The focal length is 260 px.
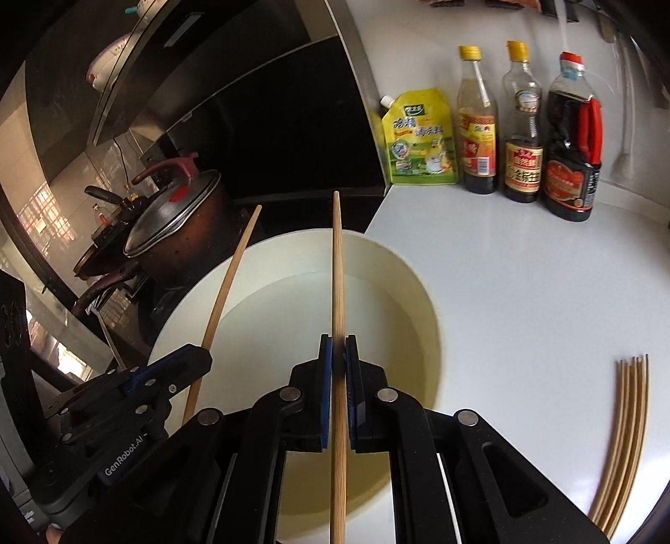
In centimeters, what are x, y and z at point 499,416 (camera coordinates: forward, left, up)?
(16.5, -13.9, -11.2)

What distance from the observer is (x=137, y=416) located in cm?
7.4

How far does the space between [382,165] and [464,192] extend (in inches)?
5.87

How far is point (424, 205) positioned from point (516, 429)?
1.124 ft

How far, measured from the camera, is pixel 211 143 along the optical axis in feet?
1.675

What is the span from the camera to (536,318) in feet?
0.680

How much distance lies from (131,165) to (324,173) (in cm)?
90.7

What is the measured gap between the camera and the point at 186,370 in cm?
12.5

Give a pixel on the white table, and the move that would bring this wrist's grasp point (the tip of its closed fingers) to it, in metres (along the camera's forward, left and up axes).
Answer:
(524,293), offset (0.101, -0.207, 0.028)

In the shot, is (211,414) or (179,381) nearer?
(211,414)

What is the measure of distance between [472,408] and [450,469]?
0.155m

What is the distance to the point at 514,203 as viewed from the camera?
32.7 cm

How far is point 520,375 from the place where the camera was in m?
0.180

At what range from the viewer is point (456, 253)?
29.8 cm

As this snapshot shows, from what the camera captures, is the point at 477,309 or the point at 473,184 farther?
the point at 473,184

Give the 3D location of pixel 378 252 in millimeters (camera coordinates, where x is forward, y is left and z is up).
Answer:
(233, -39, 30)

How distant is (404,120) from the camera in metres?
0.370

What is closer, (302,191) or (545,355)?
(545,355)
